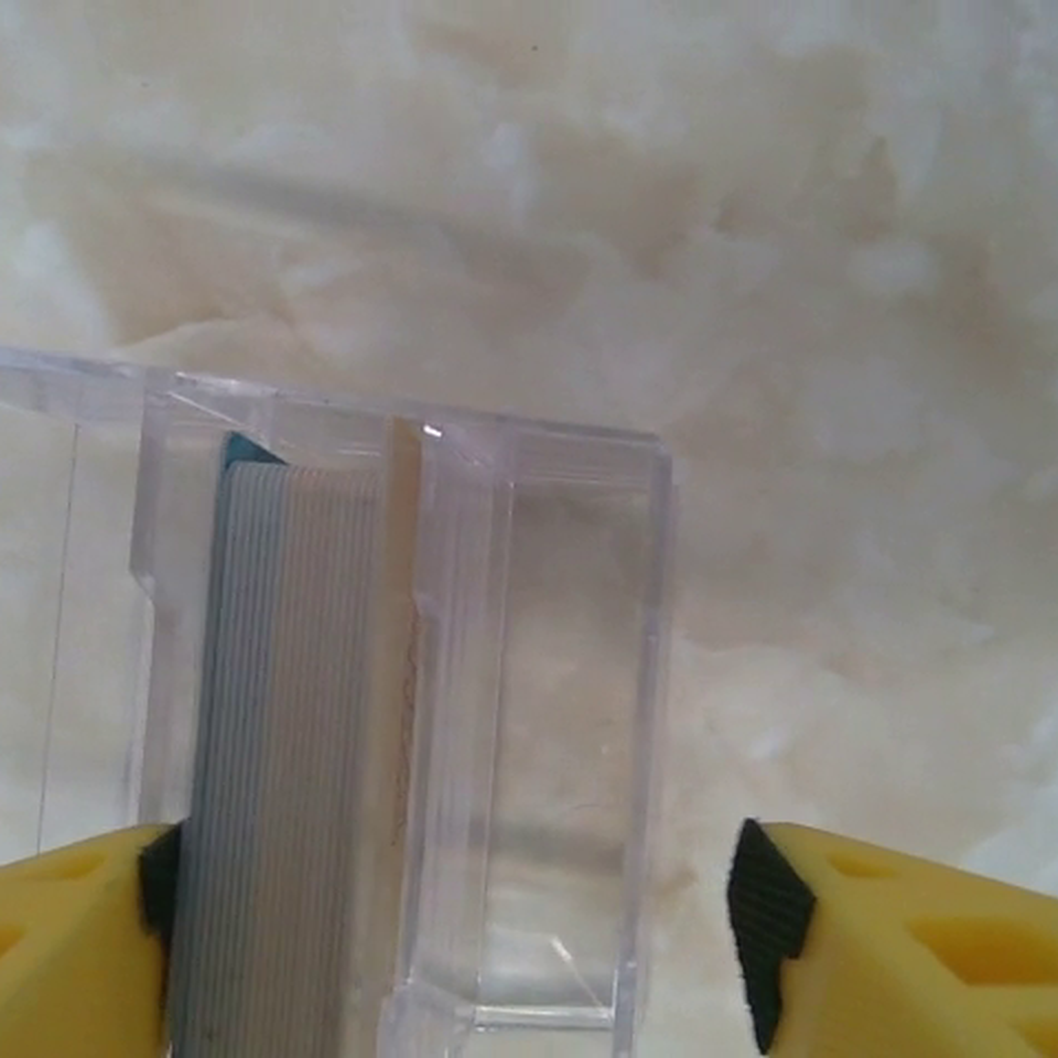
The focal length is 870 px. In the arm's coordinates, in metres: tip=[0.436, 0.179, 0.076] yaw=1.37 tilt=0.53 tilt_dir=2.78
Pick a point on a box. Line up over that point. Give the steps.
Box: pixel (541, 728)
Spot straight below the gripper: (430, 757)
Error right in the picture ~ 0.021 m
Error up in the picture ~ 0.004 m
Picture right, in the arm's axes = (cos(yaw), sin(yaw)) = (cos(1.37), sin(1.37)) = (0.199, 0.980)
Picture up, in the arm's axes = (-sin(yaw), cos(yaw)) = (-0.980, 0.199)
Move = error right * picture right + error up * picture up = 0.021 * (0.199, 0.980) + 0.004 * (-0.980, 0.199) = (0.000, 0.021) m
Target = tip + move = (0.436, 0.179) + (0.000, 0.021) = (0.436, 0.200) m
Distance to move = sqrt(0.000**2 + 0.021**2) = 0.021 m
Lined up already (within 0.02 m)? 0.021 >= 0.02, so no
